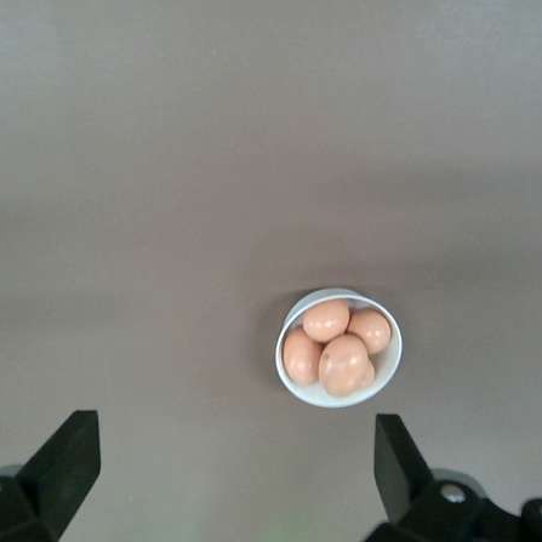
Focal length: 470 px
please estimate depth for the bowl 45.3 centimetres
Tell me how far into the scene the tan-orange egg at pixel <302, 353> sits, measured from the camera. 43.4 centimetres
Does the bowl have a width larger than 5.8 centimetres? yes
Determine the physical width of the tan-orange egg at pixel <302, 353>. 3.5 centimetres
